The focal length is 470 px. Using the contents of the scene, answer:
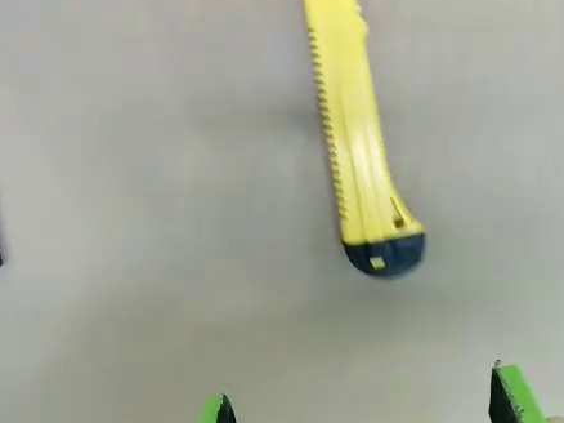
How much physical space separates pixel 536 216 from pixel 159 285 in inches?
7.56

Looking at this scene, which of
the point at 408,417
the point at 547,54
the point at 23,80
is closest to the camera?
the point at 547,54

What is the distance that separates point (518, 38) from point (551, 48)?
19 mm

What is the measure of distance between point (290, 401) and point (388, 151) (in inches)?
5.54

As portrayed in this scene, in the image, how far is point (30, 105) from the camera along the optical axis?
0.213m

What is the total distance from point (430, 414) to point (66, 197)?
0.228 m

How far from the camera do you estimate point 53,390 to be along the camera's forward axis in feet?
0.818

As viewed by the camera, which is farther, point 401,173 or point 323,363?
point 323,363

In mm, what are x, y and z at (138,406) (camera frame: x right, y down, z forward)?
(-86, 111, 246)

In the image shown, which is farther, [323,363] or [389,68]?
[323,363]

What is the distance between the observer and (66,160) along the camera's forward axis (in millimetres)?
218

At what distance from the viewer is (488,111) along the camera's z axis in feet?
0.652

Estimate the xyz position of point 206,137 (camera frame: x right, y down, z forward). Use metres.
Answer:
(-0.035, -0.034, 0.211)

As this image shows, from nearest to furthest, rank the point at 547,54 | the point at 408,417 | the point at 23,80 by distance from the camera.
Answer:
1. the point at 547,54
2. the point at 23,80
3. the point at 408,417

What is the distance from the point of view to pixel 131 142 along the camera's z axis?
8.42 inches

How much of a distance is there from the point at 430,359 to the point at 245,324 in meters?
0.098

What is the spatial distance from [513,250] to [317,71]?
0.128 meters

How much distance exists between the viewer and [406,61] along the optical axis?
197 mm

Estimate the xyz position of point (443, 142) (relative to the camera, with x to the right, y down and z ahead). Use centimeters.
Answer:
(7.3, -3.2, 20.3)

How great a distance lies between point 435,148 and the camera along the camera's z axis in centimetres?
20.4

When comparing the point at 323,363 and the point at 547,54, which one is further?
the point at 323,363

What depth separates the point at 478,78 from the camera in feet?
0.643

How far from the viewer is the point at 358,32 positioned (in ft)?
0.616
